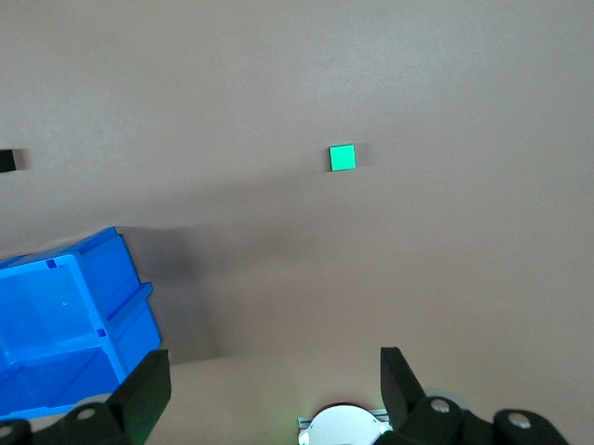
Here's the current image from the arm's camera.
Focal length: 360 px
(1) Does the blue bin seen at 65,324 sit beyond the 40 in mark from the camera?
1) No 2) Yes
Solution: 1) No
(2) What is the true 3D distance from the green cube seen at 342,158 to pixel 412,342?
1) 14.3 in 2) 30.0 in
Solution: 1) 14.3 in
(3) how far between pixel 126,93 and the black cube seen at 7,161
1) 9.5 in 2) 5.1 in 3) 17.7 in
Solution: 1) 9.5 in
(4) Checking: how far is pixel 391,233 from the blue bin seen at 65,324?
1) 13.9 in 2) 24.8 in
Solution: 2) 24.8 in
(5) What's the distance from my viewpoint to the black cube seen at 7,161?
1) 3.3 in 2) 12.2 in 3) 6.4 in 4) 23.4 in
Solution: 4) 23.4 in
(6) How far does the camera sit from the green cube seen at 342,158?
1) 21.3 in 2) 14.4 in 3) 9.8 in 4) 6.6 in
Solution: 1) 21.3 in
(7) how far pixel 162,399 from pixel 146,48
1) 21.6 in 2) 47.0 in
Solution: 1) 21.6 in
